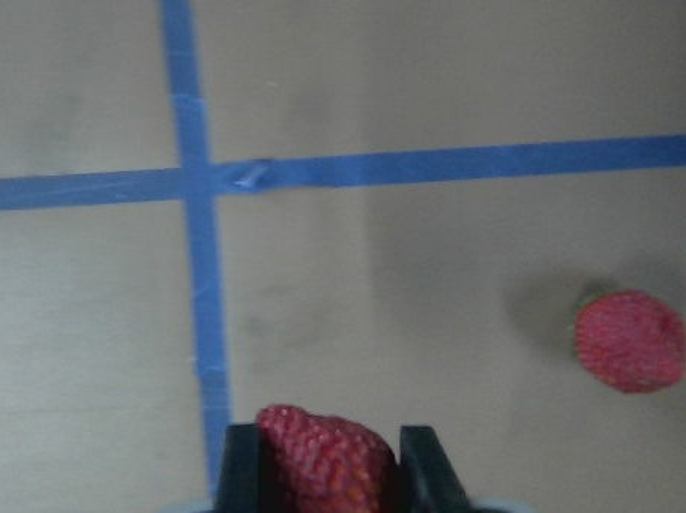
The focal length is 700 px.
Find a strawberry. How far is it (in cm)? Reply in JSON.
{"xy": [629, 335], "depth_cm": 19.9}
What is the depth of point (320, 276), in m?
0.221
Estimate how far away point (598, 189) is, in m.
0.217
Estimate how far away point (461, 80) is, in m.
0.212
